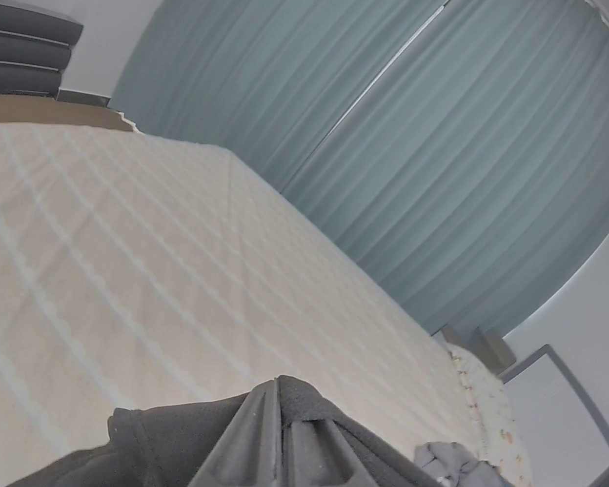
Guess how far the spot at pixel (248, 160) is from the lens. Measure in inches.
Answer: About 57.5 inches from the camera.
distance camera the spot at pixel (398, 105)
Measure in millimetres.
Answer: About 1217 millimetres from the camera.
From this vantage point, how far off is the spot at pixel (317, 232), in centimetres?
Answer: The camera is 112.6 centimetres from the spot at pixel (317, 232).
